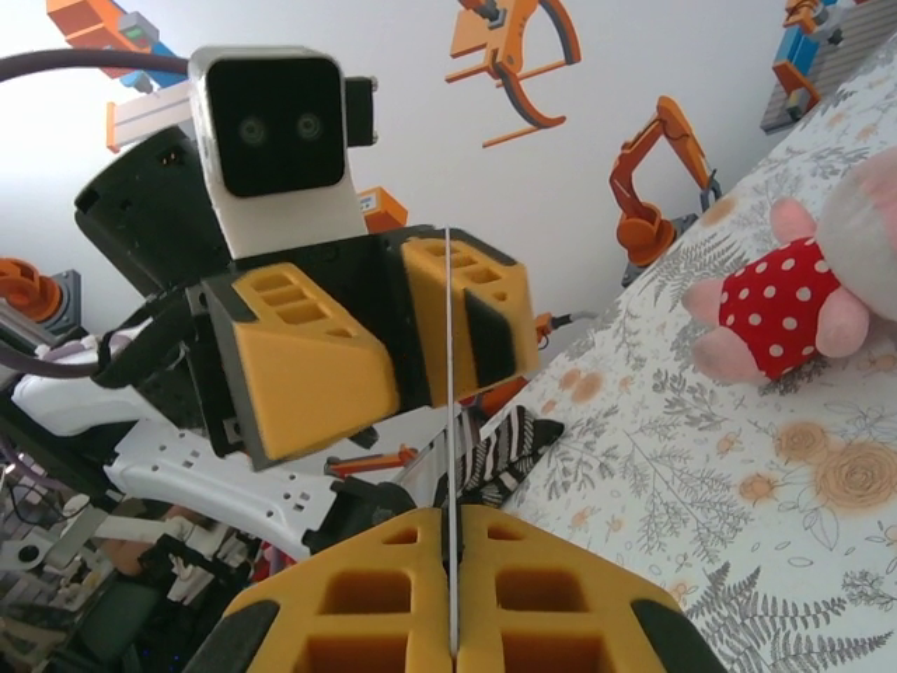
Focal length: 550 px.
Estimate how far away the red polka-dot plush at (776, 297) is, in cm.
35.8
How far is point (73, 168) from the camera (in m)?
0.631
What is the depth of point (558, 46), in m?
0.622
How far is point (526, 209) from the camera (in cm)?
68.5
